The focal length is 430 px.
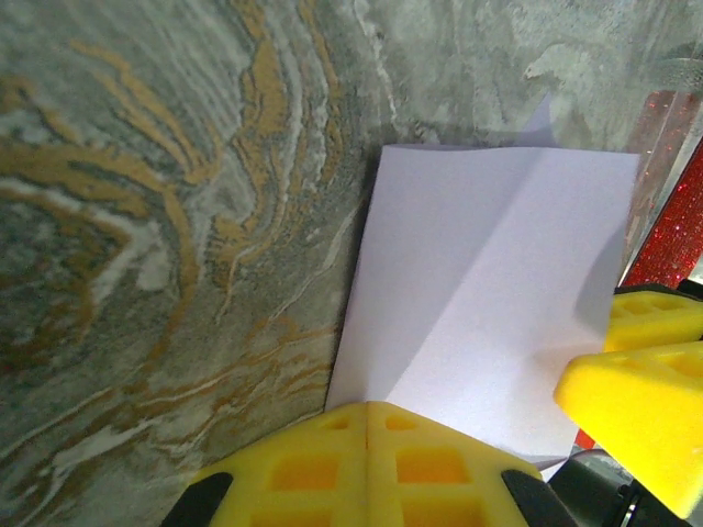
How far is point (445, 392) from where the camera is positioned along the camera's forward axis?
0.361ft

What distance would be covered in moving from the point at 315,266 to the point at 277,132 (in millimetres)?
22

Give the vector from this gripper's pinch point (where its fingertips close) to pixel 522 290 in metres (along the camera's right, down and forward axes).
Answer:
(0.043, -0.028, 0.021)

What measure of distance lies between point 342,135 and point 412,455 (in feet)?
0.170

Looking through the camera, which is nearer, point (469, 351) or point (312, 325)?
point (312, 325)

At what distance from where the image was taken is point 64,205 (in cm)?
3.8

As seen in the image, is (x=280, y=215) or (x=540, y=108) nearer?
(x=280, y=215)

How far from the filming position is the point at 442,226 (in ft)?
0.278

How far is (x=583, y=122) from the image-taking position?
133mm

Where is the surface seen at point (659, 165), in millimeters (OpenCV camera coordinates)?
(198, -65, 279)

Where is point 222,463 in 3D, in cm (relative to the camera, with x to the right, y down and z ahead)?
(-2.1, 3.1, 6.6)

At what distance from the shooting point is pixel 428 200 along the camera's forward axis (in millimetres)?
78

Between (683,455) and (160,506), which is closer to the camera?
(160,506)

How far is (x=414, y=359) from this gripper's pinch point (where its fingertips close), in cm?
1.8

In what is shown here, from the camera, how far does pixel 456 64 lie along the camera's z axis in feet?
0.238

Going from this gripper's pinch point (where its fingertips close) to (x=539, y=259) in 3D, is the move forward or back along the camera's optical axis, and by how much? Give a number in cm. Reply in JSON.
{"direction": "forward", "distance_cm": 2.1}

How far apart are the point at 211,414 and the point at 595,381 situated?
96mm

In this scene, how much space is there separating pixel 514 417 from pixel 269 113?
121mm

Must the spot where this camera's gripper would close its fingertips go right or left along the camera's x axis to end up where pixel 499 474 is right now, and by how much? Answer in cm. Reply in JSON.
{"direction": "right", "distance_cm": 1.9}

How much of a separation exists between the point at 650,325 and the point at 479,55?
107mm

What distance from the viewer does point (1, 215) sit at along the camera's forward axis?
0.035 meters

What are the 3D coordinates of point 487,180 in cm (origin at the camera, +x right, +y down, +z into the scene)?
(2.7, -1.8, 9.0)

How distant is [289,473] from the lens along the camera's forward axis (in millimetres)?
71

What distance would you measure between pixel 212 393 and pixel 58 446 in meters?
0.019

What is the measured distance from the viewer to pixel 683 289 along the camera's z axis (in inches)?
6.66

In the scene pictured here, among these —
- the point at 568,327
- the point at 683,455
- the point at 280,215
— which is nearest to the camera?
the point at 280,215

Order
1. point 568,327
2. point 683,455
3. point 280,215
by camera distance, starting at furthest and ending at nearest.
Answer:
point 568,327 → point 683,455 → point 280,215
